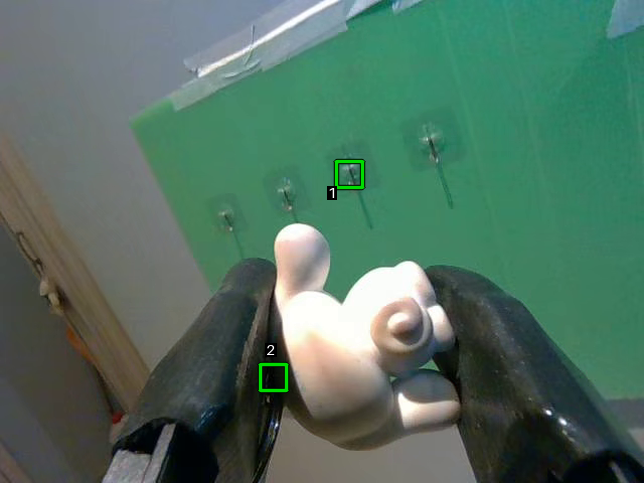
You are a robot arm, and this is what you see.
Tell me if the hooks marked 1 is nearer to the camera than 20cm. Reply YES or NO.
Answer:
NO
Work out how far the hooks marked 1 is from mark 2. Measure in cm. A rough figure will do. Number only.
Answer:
37
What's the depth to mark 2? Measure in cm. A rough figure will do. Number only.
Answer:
8
